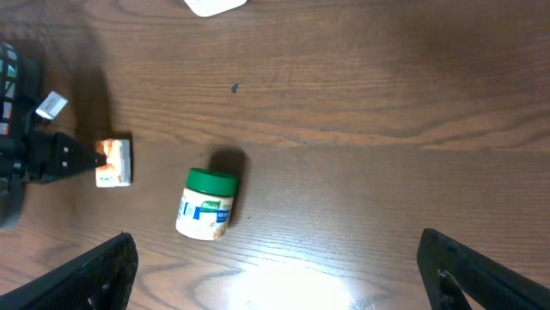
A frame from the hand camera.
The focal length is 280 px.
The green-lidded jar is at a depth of 13.8in.
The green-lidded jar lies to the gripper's left.
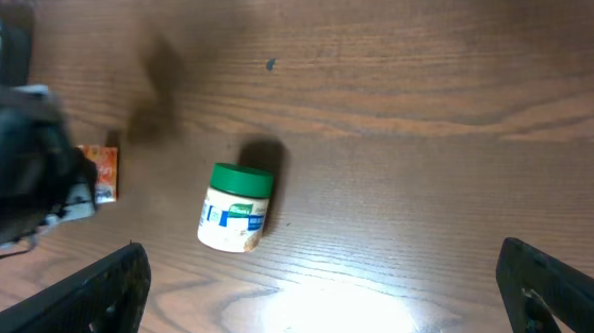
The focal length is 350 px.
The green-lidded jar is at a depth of 13.8in.
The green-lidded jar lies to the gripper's left.
